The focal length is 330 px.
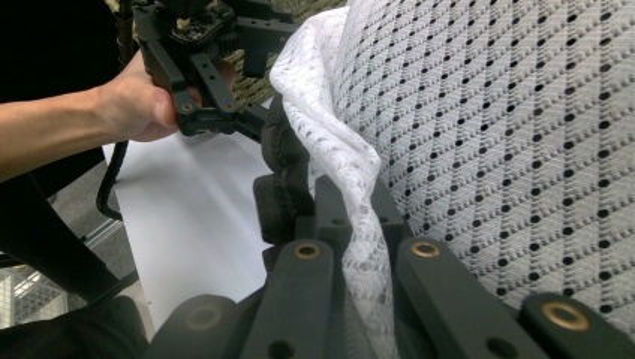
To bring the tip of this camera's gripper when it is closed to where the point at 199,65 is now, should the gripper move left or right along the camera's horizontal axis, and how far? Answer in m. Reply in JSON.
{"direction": "left", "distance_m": 0.078}

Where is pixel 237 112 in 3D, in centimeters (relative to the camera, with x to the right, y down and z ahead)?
(-4.8, -4.1, 19.7)

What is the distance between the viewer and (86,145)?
269 mm

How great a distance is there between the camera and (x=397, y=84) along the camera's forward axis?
123 mm

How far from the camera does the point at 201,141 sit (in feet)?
1.13

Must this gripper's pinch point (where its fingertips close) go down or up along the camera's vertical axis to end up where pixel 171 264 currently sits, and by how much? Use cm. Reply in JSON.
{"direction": "down", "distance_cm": 5.8}

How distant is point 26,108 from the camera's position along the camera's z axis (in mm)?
258

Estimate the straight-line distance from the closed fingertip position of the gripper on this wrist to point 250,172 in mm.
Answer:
194

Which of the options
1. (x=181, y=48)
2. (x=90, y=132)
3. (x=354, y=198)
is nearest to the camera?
(x=354, y=198)

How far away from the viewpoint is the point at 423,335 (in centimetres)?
6.2

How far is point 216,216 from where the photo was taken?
272 millimetres

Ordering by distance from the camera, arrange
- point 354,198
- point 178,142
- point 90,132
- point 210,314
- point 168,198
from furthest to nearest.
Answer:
point 178,142 → point 168,198 → point 90,132 → point 354,198 → point 210,314

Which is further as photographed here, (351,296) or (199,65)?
(199,65)

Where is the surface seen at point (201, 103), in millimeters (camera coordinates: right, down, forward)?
(-73, -49, 206)

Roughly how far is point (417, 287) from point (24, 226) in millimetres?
525

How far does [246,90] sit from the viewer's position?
335mm

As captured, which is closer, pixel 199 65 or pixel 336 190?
pixel 336 190

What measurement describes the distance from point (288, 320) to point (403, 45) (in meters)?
0.11

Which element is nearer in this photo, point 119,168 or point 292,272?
point 292,272

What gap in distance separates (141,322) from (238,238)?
0.19 meters

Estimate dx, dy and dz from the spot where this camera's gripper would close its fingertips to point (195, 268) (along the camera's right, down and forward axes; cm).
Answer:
(-10.1, 5.9, 13.4)

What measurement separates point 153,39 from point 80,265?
451 mm

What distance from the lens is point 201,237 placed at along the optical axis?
26.3 centimetres

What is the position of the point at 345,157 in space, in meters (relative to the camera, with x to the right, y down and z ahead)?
(0.009, -0.007, 0.096)

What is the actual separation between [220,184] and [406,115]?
21.5 cm

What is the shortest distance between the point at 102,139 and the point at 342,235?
0.26 metres

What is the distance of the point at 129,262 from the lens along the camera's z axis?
3.995ft
